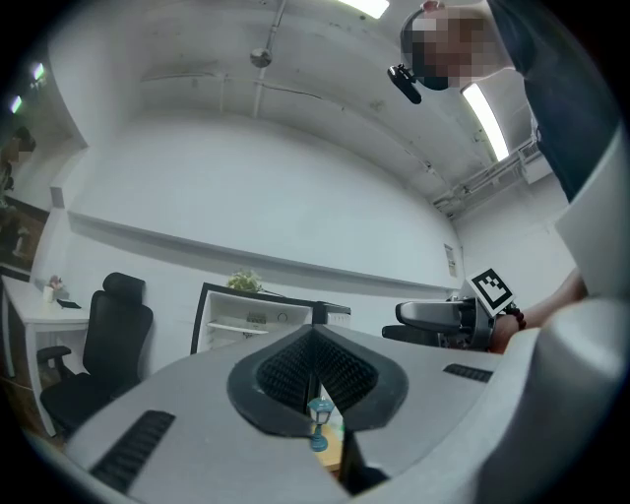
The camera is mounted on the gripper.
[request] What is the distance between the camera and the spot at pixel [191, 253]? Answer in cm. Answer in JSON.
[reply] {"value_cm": 81.2}
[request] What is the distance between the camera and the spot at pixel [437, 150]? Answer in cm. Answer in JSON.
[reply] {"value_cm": 145.7}
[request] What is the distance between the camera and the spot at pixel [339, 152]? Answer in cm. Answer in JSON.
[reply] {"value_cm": 153.2}
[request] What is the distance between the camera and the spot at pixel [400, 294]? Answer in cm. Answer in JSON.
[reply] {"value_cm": 129.4}
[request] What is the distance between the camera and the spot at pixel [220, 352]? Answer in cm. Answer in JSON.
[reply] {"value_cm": 6.4}
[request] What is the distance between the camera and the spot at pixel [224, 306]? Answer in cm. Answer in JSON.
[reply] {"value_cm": 57.1}
